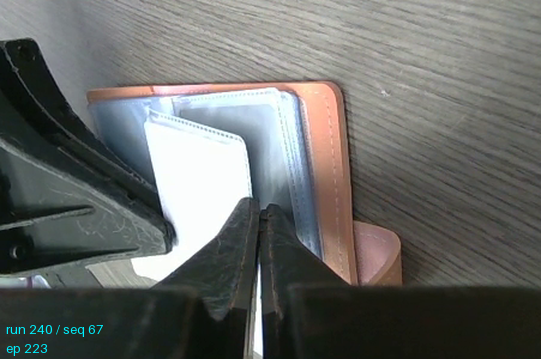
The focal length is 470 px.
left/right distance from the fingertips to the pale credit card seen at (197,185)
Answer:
Estimate: 0.024 meters to the left.
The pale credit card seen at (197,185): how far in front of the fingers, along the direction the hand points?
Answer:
Around 0.021 meters to go.
